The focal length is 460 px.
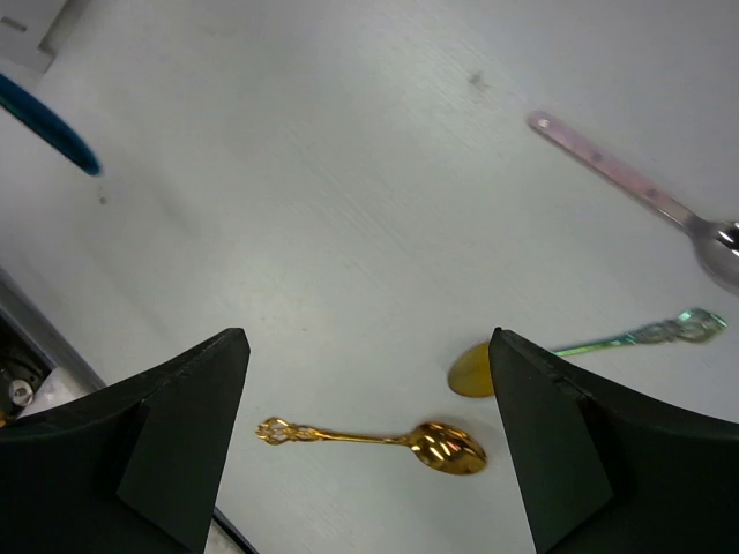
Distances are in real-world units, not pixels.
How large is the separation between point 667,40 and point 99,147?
484mm

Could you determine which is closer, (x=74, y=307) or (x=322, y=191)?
(x=322, y=191)

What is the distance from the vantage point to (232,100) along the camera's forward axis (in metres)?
0.397

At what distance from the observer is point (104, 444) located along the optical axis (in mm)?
71

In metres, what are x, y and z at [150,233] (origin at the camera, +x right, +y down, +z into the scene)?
(-0.202, -0.039, 0.426)

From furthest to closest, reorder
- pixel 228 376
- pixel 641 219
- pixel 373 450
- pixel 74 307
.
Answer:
pixel 74 307
pixel 373 450
pixel 641 219
pixel 228 376

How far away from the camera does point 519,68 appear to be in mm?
346

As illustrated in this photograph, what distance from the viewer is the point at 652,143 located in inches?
13.02

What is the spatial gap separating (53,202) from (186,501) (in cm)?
45.4

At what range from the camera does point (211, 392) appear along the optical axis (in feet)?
0.382

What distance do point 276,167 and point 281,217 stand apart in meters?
0.043

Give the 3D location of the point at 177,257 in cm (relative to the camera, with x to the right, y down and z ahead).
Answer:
(-17.5, -1.6, 42.2)

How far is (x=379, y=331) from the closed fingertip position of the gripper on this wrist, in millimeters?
240

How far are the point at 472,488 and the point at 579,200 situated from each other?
0.251 m

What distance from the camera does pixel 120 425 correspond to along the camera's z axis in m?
0.075

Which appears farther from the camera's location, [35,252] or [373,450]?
[35,252]

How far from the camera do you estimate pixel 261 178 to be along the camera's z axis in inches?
15.66

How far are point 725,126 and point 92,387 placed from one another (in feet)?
1.937

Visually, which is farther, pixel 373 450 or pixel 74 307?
pixel 74 307

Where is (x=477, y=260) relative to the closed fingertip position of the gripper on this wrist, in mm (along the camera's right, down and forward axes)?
(90, -33, 216)

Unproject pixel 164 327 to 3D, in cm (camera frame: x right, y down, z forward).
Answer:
(-19.1, 5.0, 43.1)

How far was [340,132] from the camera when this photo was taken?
14.93 inches

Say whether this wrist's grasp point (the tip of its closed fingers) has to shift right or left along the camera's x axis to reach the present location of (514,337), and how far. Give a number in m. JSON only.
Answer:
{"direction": "right", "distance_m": 0.043}

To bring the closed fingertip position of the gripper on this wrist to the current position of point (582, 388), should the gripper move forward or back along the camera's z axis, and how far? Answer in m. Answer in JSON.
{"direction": "back", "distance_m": 0.058}

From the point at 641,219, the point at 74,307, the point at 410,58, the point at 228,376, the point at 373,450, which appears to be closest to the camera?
the point at 228,376

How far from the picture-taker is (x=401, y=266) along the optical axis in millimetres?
379

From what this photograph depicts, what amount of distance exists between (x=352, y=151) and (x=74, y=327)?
0.331 meters
